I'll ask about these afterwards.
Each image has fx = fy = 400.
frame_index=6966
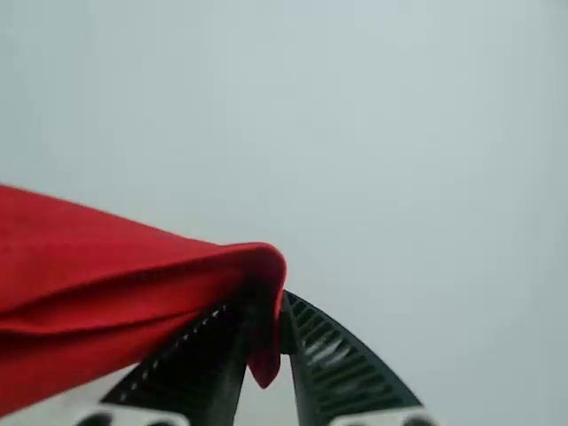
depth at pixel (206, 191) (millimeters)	324
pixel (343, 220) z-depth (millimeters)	345
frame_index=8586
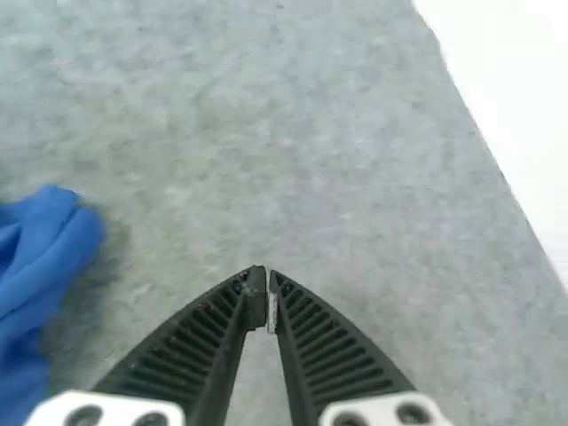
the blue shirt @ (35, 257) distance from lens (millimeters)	181
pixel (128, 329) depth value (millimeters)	216
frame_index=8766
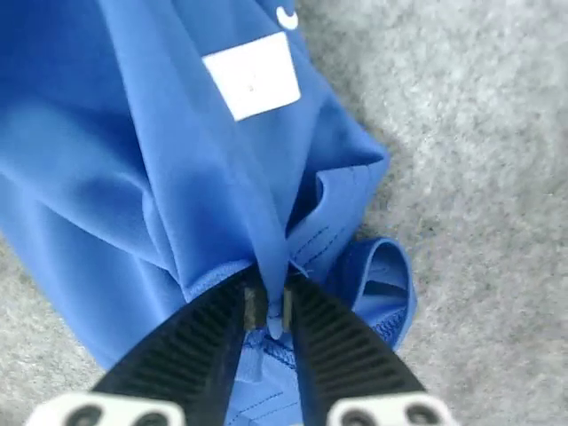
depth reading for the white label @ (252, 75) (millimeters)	118
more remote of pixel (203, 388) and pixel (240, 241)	pixel (240, 241)
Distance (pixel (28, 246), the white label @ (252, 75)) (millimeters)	107
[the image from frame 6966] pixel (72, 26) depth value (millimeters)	311
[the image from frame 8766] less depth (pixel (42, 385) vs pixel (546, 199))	pixel (546, 199)
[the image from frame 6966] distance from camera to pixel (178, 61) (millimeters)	322
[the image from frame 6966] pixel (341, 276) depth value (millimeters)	348
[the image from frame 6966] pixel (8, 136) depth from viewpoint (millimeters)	305
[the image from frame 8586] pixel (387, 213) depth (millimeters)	286
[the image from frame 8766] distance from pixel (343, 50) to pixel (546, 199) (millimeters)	88
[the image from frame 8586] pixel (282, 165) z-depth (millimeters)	265
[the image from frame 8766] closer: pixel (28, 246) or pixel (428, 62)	pixel (428, 62)
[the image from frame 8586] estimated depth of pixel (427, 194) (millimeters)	302
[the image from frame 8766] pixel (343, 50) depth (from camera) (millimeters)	121
